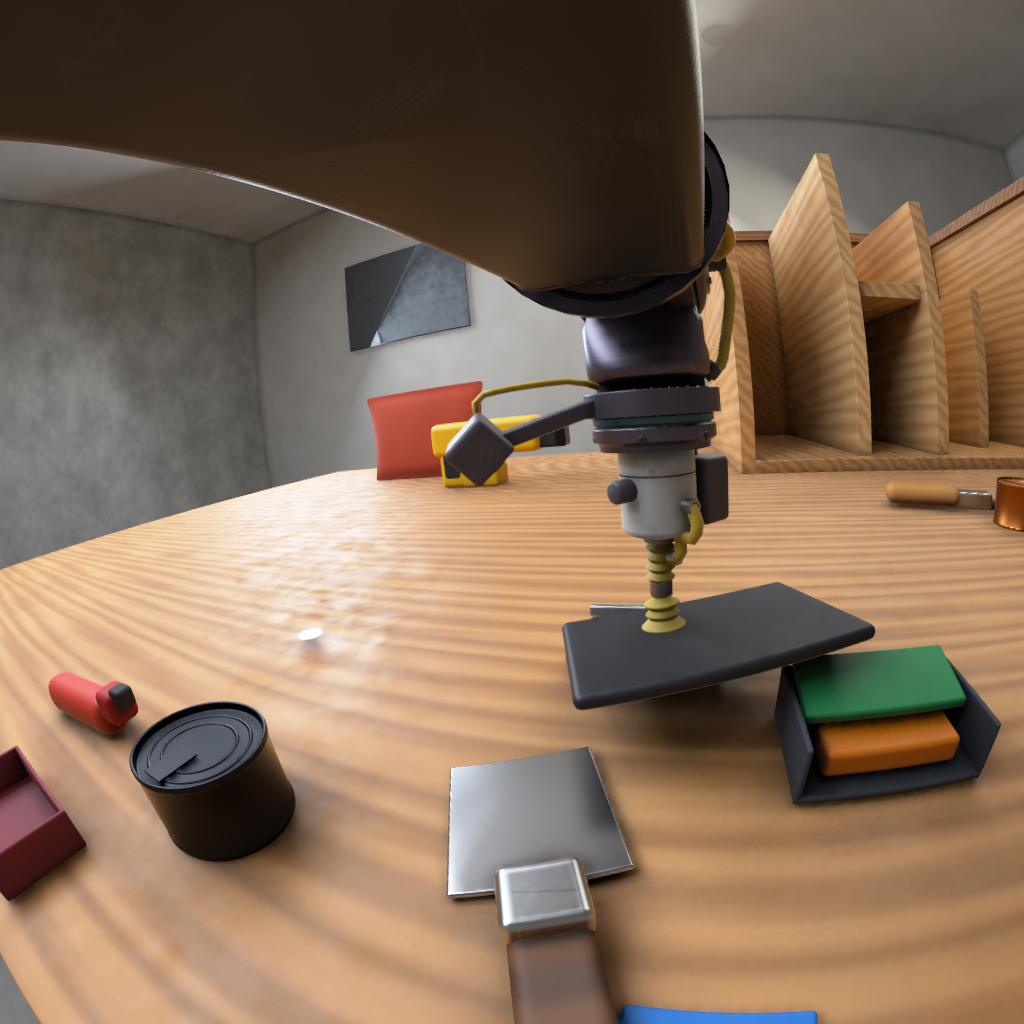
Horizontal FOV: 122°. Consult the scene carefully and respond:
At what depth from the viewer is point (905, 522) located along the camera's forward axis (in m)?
0.50

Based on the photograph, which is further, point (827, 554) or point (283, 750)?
point (827, 554)

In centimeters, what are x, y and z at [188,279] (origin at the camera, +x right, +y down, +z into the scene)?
(-241.8, -173.8, 274.6)

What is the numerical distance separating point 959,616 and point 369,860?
424 mm

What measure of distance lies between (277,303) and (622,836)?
13.586ft

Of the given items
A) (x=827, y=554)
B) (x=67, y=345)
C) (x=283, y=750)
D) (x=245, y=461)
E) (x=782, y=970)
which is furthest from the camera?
(x=245, y=461)

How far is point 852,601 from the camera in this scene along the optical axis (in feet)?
1.07

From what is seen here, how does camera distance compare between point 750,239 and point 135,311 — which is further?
point 135,311

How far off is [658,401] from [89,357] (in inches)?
134.20

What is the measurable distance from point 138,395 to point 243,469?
3.618 ft

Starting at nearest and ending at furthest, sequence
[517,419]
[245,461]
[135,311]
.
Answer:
[517,419] < [135,311] < [245,461]

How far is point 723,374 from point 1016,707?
3.893 feet

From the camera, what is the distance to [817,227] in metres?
0.93

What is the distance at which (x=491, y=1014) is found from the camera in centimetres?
8.8

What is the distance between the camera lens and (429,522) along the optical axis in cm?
82.0

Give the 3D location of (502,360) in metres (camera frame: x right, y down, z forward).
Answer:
(-0.059, -0.934, 2.876)

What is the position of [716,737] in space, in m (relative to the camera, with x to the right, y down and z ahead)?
(0.104, 0.115, 0.212)

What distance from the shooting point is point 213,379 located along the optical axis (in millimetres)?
3094

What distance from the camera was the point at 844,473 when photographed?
89.3 cm

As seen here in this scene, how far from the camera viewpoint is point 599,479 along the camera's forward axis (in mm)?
1115

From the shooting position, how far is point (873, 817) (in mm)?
131

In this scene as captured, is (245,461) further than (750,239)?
Yes

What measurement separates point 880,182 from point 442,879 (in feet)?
11.64
